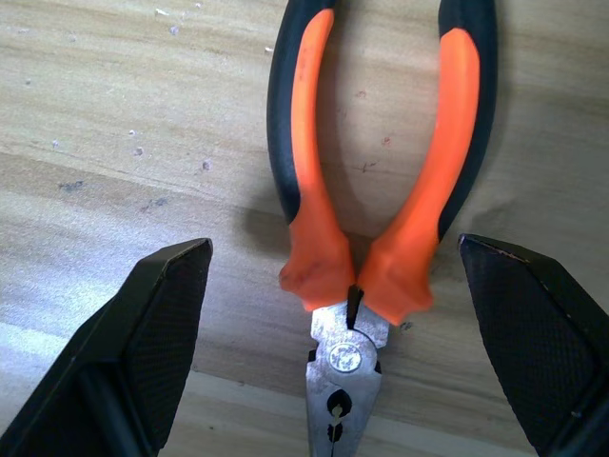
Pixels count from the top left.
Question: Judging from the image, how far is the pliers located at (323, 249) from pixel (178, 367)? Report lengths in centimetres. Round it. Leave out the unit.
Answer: 4

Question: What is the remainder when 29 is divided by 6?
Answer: Five

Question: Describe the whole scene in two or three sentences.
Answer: A pair of pliers with orange and black handles and a metal head rests on a light wood-grain surface that has a few small marks. The handles are spread apart toward the top of the photo, and the metal jaws point toward the bottom. Two black gripper fingers reach in from the lower left and lower right.

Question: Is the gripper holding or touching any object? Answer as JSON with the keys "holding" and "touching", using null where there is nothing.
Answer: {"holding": null, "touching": null}

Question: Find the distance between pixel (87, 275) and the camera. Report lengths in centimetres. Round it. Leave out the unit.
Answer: 12

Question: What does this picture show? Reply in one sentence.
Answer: A pair of pliers with orange and black handles lies on a wooden surface between two dark gripper fingers.

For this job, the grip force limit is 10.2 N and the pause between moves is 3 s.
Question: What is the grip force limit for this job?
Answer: The grip force limit is 10.2 N.

